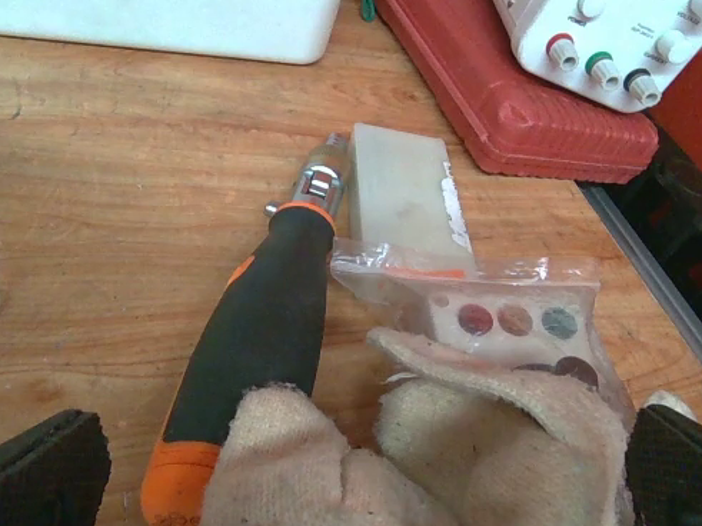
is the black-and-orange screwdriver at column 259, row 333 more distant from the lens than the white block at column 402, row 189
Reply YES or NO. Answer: NO
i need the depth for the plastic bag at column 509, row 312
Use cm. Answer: 18.3 centimeters
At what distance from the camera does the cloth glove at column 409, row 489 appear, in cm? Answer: 11.0 centimeters
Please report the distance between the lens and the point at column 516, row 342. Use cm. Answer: 17.4 centimeters
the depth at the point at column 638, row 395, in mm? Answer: 226 millimeters
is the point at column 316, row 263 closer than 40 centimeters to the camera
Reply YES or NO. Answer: YES
